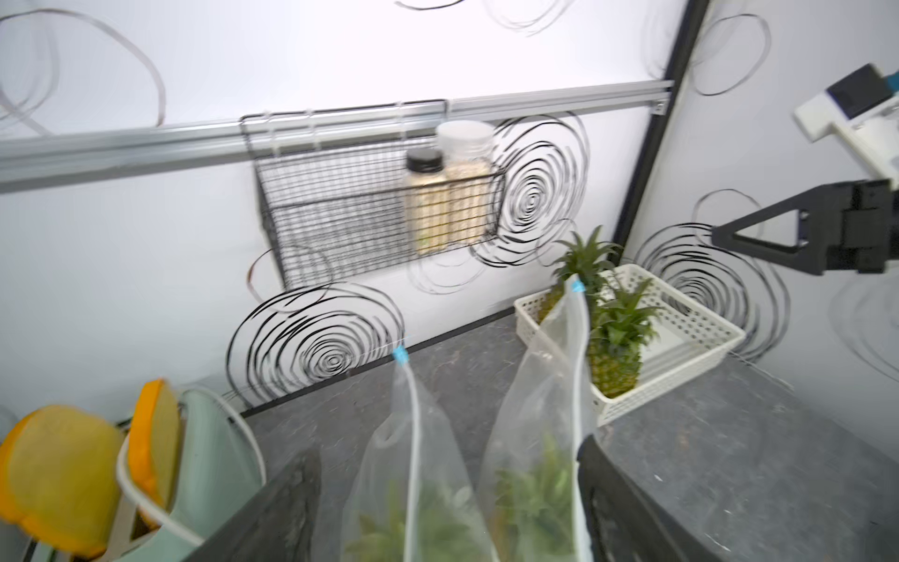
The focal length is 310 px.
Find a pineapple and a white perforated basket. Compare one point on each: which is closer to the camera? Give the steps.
Pineapple: at (622, 330), depth ≈ 45.2 cm
White perforated basket: at (697, 336), depth ≈ 63.6 cm
Comparison: 45.2 < 63.6
Answer: pineapple
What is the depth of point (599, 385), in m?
0.499
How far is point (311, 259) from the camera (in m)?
0.488
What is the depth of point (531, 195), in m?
0.652
